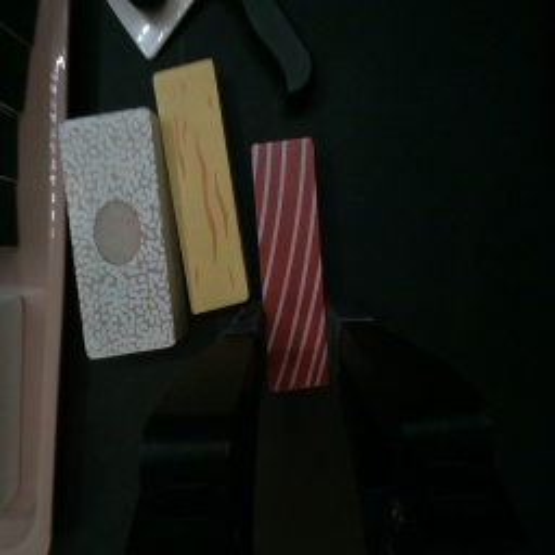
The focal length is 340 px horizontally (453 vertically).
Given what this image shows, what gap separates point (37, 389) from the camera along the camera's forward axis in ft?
0.45

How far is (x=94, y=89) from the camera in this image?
0.14 m

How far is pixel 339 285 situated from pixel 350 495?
70mm

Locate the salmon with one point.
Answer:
(291, 261)

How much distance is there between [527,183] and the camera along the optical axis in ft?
0.47

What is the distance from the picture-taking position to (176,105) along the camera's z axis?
0.12 meters

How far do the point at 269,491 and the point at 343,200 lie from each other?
10.0 centimetres

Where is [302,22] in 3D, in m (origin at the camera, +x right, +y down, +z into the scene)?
(0.010, -0.079, 0.140)

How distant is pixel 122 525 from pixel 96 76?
141 millimetres

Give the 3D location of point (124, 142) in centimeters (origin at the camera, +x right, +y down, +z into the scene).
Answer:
(-5.3, -3.5, 11.7)

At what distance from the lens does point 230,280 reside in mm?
126

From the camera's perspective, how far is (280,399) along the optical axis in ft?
0.47

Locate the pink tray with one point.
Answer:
(24, 326)

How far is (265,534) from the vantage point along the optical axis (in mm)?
150

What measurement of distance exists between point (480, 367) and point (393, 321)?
1.63 inches

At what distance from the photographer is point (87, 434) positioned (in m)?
0.14
